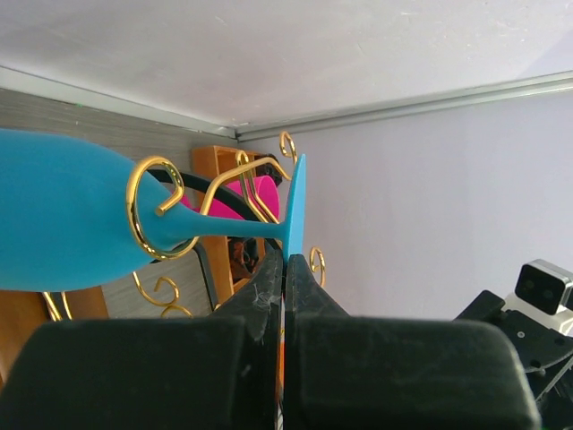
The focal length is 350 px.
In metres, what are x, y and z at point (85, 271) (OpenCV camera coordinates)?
(-0.091, 0.025, 0.157)

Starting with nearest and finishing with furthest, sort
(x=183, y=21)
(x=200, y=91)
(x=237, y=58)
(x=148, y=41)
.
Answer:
(x=183, y=21) < (x=148, y=41) < (x=237, y=58) < (x=200, y=91)

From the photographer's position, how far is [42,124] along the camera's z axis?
1.214 ft

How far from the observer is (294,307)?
0.284 ft

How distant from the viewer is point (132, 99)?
0.507 meters

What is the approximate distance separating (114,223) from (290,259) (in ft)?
0.266

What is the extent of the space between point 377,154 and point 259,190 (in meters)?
0.386

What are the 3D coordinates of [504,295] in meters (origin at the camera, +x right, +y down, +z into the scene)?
(0.471, 0.170, 0.751)

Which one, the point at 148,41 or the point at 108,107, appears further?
the point at 108,107

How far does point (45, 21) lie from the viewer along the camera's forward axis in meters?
0.284

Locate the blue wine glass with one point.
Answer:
(81,224)

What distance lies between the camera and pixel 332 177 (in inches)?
32.87

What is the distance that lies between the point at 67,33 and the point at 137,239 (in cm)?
26.3

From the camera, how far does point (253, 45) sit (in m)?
0.380

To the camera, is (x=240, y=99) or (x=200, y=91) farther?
(x=240, y=99)

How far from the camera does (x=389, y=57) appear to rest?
18.43 inches

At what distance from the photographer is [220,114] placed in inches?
26.54

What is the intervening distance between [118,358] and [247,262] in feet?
2.069
